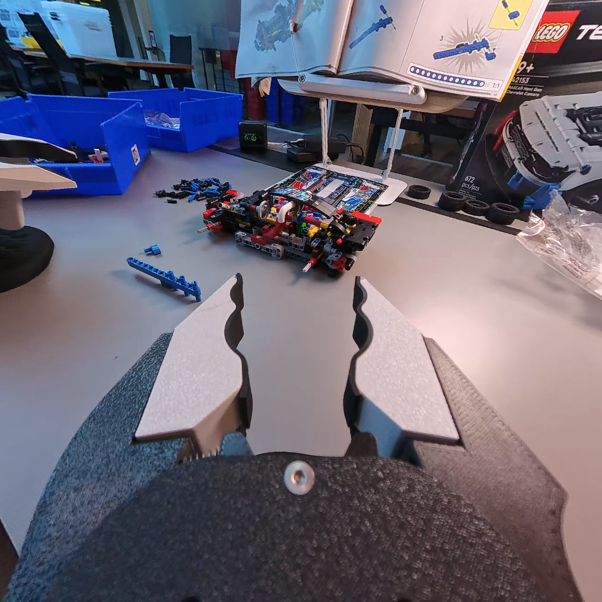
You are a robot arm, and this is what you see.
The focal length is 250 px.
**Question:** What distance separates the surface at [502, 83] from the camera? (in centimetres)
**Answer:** The depth is 33.9 cm.

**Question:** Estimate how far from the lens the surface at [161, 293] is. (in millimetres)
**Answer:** Estimated at 267 mm.

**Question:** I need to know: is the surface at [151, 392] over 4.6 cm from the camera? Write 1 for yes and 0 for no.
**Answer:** 1

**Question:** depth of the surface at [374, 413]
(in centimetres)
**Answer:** 6.8 cm.

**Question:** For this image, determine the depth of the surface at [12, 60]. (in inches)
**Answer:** Its depth is about 116.1 in.

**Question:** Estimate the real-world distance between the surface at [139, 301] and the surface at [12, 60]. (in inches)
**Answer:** Straight line: 198.4 in.

